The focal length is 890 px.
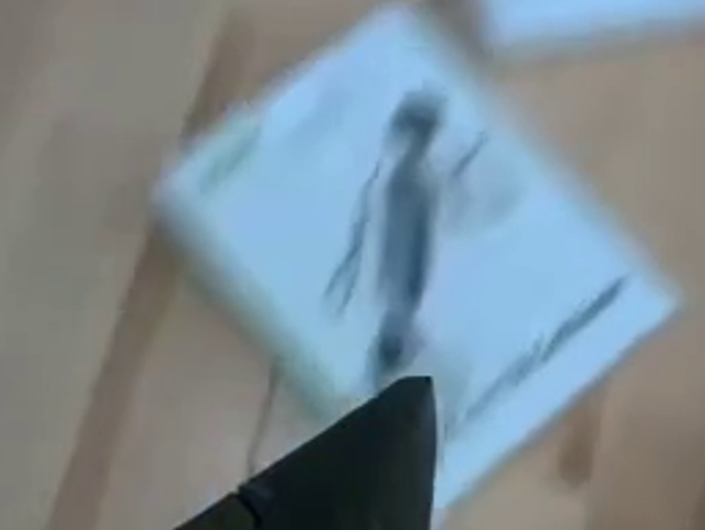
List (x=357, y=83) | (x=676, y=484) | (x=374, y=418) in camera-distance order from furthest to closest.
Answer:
(x=357, y=83) → (x=676, y=484) → (x=374, y=418)

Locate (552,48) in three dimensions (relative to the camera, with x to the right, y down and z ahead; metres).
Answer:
(0.058, -0.063, 0.255)

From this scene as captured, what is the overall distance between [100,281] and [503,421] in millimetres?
115

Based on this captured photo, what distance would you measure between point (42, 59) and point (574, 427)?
184 mm

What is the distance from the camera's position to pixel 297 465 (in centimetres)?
8.4

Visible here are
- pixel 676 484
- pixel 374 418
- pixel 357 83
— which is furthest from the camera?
pixel 357 83

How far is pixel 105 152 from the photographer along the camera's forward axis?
26.9 centimetres

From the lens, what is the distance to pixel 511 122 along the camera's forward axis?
238 mm

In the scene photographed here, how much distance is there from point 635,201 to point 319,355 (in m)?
0.096

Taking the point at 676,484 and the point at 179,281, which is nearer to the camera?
the point at 676,484

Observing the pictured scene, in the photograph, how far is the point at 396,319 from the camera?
0.228 meters

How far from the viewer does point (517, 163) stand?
0.235 metres

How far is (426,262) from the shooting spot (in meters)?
0.231

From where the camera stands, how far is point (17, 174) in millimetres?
271

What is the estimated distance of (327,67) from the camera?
25.1cm

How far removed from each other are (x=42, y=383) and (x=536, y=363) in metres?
0.128

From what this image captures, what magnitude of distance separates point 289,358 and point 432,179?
58 millimetres

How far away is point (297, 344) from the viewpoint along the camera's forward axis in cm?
23.2

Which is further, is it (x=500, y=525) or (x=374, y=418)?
(x=500, y=525)

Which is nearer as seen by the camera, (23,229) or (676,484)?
(676,484)

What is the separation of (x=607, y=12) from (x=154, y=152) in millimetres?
133

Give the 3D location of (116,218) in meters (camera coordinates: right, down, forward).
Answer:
(-0.062, -0.013, 0.263)

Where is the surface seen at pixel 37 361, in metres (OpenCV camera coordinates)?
(-0.079, 0.025, 0.254)
